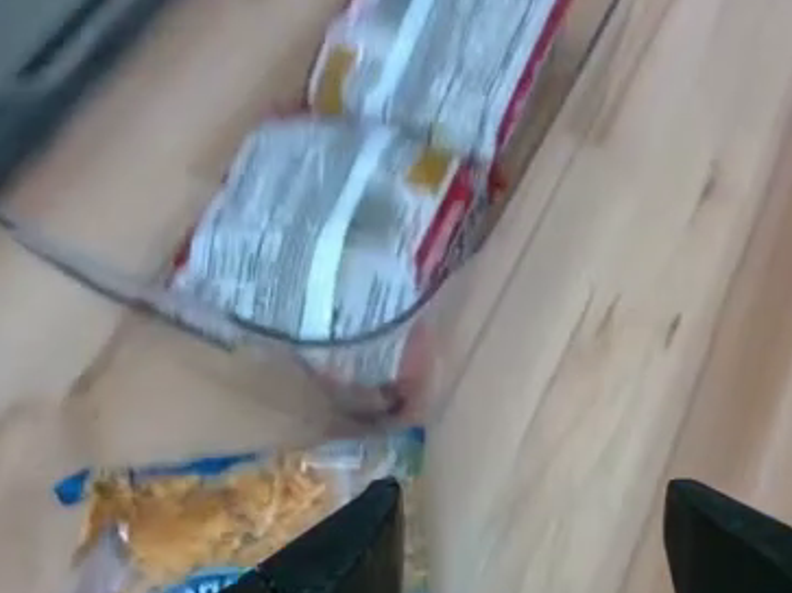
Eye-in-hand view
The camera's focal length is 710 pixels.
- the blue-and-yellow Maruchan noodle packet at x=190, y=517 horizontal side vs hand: left
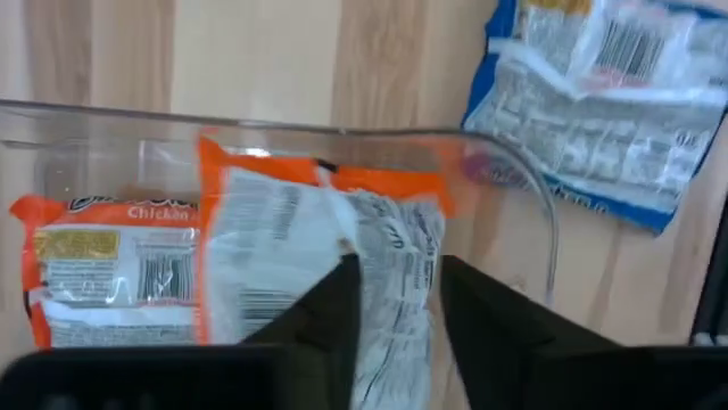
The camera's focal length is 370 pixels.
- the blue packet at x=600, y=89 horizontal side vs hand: right
